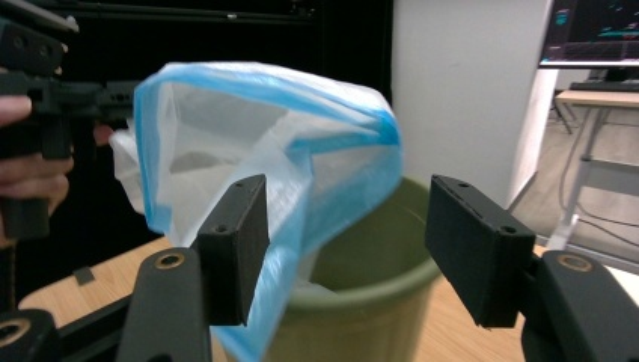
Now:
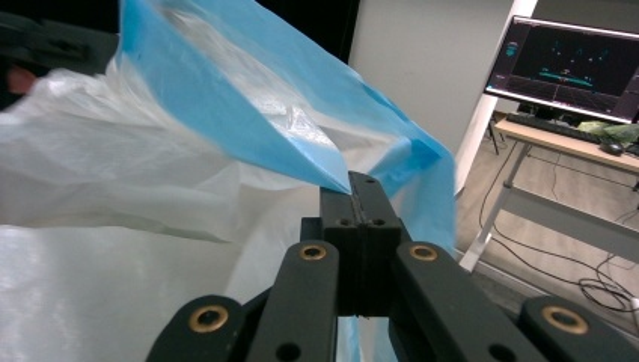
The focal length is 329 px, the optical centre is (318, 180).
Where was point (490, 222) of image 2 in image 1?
[573, 202]
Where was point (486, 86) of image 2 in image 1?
[540, 61]
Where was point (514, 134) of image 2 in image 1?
[581, 101]
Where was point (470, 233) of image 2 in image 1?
[553, 217]
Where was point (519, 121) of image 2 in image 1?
[585, 88]
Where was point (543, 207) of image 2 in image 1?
[635, 175]
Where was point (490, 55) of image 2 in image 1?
[538, 28]
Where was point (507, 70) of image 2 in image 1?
[561, 39]
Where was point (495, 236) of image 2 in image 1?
[582, 217]
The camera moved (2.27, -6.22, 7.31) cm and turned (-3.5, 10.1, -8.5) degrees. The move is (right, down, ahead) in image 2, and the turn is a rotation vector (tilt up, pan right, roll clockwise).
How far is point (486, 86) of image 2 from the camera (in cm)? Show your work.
In image 1: (540, 61)
Lens distortion: small
Without the rotation = (540, 61) rotated by (3.5, -10.1, 8.5) degrees = (482, 79)
Parallax in y = 79 - 86 = -7 px, too small to triangulate
Depth: about 159.7 cm
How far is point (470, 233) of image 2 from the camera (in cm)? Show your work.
In image 1: (553, 217)
Lens distortion: small
Without the rotation = (553, 217) rotated by (3.5, -10.1, 8.5) degrees = (468, 221)
Parallax in y = 221 - 233 = -12 px
Pixels from centre = 221 - 180 = 41 px
Depth = (focal length * move down - pixels from centre * move ahead) / parallax = (329 * (-6.22) - 41 * 7.31) / (-12) = (-2046.38 - 299.71) / (-12) = -2346.09 / (-12) = 195.5 cm
